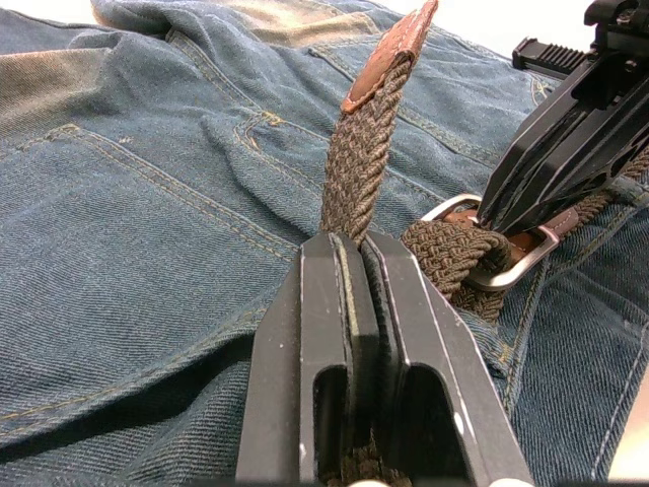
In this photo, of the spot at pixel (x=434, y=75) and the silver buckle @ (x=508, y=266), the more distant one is the spot at pixel (x=434, y=75).
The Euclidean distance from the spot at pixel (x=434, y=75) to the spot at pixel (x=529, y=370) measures 9.7 inches.
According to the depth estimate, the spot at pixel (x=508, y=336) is 5.3 inches from the camera.
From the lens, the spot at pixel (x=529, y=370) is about 5.1 inches away.
